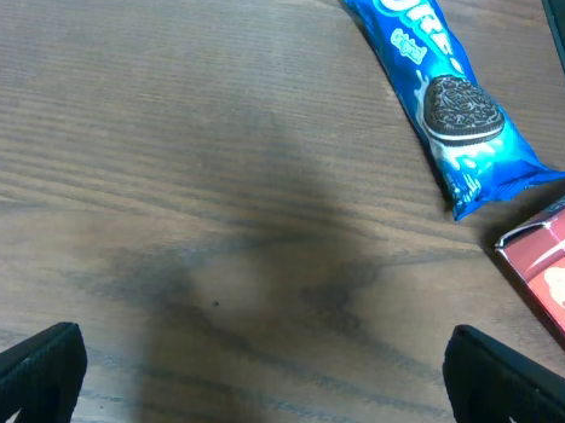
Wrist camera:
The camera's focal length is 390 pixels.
[request] From the wrist camera, does the blue packet show up left or right of the gripper? Tell me briefly.
[reply] Hmm, right.
[request] What advance is still needed to bring the fingertips level with the blue packet? Tell me briefly.
[reply] 11.6 cm or so.
